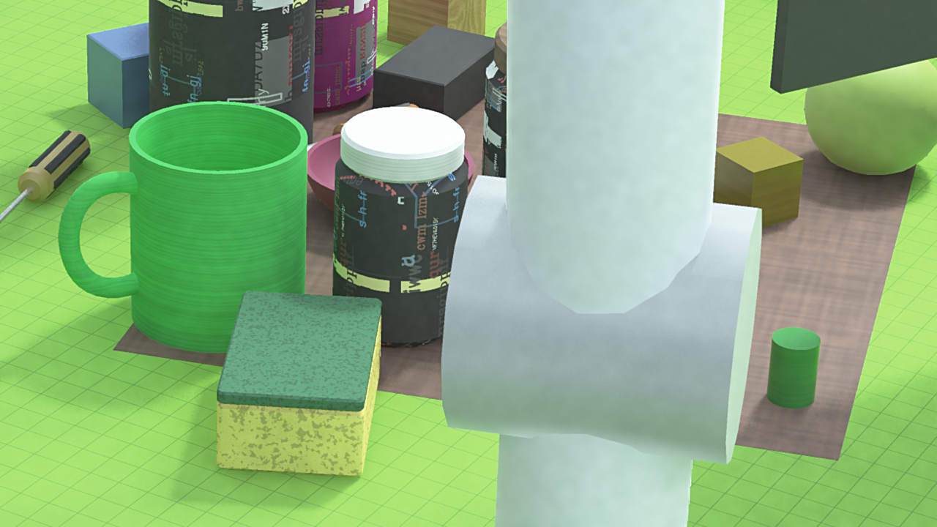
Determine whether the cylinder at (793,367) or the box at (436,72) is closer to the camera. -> the cylinder
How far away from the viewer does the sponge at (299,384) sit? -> about 1.28 metres
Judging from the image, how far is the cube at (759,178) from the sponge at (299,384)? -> about 0.34 metres
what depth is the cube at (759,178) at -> about 1.52 metres
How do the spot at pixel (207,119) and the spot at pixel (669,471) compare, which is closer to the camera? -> the spot at pixel (669,471)
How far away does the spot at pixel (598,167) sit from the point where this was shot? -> about 0.97 metres
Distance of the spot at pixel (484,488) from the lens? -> about 1.28 metres
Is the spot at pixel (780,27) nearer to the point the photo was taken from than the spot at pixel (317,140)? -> yes
